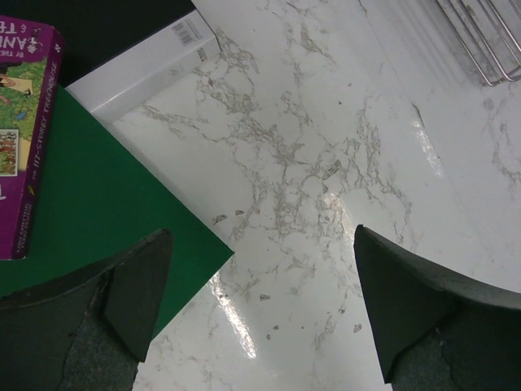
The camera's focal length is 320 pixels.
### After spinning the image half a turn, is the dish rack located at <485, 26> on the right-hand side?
no

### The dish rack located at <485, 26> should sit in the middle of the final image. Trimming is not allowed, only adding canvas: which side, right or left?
right

